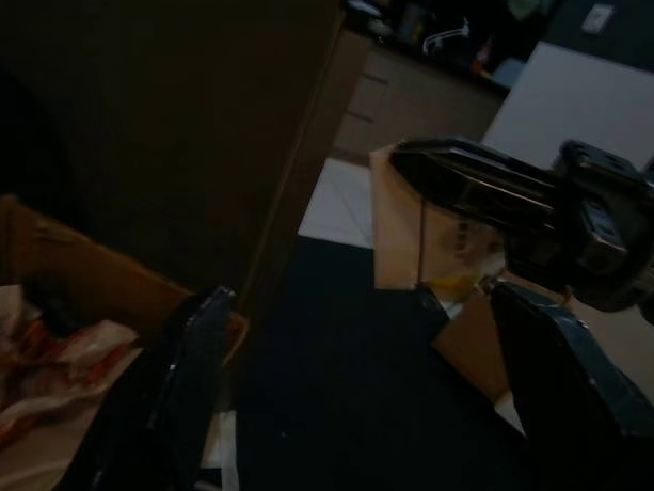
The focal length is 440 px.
### Which is nearer to us in this shot, point (239, 440) or point (485, 248)?
Point (485, 248).

### Which is nearer to us in this shot, point (383, 167) or point (108, 334)?
Point (383, 167).

### Which is nearer to us in this shot, point (565, 335) or point (384, 154)?
Point (565, 335).

### Looking at this photo, what's the depth of point (601, 365)?
Roughly 0.07 meters.

